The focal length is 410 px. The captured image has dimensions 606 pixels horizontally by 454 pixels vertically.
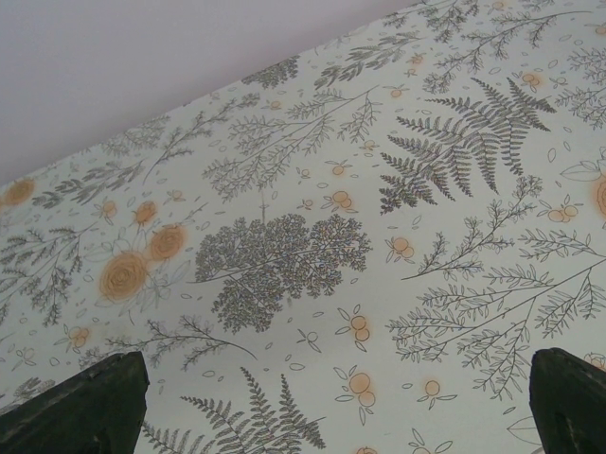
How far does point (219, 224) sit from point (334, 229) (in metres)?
0.09

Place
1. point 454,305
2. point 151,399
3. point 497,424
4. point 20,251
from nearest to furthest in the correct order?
point 497,424 → point 454,305 → point 151,399 → point 20,251

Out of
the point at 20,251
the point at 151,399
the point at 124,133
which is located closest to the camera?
the point at 151,399

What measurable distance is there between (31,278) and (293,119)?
0.25 metres

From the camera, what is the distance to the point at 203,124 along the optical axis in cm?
38.0

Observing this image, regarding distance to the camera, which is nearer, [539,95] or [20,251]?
[539,95]

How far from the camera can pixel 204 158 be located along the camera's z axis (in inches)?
14.19

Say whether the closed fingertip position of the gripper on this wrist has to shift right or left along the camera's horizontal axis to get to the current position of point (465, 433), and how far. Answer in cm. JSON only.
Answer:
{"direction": "right", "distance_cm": 8.2}

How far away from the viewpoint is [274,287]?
289 millimetres

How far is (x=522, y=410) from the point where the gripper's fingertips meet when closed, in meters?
0.18

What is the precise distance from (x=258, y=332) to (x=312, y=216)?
0.304 ft

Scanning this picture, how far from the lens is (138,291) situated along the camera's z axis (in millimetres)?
315

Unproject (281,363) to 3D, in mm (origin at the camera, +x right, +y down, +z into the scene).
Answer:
(-13, 88, 264)

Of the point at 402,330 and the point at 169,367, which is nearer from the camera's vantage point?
the point at 402,330

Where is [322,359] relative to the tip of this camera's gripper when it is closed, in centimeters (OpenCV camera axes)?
(0.5, 5.0, 16.4)

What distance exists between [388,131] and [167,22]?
0.678 ft

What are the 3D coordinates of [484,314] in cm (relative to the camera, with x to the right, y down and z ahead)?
(11.2, 5.4, 24.6)

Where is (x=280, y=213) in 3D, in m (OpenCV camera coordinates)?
(-0.017, -0.010, 0.316)

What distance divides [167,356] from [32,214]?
0.20 m

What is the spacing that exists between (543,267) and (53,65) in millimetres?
404

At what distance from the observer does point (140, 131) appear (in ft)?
1.30

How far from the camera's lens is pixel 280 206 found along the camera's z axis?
31.9 cm

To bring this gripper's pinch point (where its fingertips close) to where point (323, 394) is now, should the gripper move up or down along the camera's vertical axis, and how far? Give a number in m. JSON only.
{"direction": "down", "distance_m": 0.068}

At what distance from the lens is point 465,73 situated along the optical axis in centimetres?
33.5

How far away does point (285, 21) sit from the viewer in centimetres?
38.0

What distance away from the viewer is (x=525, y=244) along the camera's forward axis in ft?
0.85
